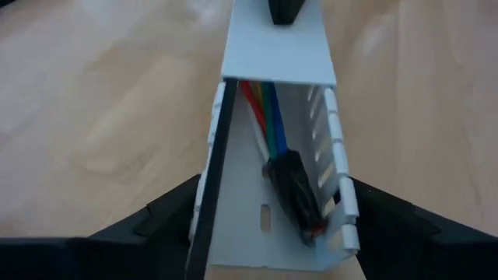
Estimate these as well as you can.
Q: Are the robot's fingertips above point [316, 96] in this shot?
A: No.
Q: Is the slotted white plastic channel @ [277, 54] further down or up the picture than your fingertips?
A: Up.
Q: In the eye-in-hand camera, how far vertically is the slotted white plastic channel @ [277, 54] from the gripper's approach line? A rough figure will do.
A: 5 centimeters up.
